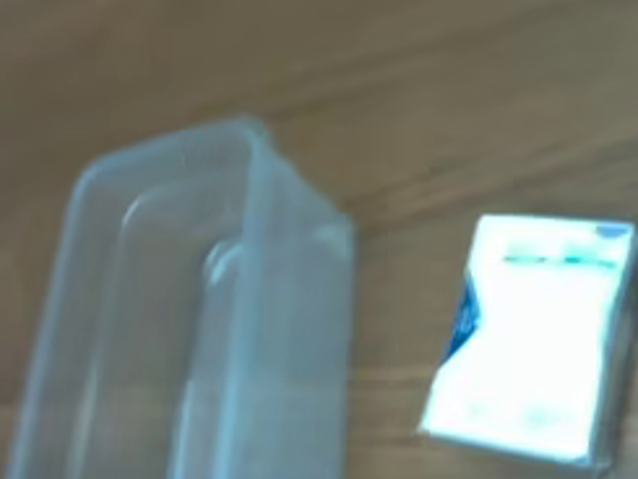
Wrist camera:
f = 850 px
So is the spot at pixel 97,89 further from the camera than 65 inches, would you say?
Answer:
No.
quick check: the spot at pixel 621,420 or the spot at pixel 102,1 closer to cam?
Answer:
The spot at pixel 621,420.
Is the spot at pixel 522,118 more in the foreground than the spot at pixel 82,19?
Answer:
Yes.
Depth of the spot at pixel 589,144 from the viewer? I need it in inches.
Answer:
Roughly 17.5 inches.
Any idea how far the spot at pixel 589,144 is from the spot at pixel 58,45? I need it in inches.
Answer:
Roughly 20.6 inches.
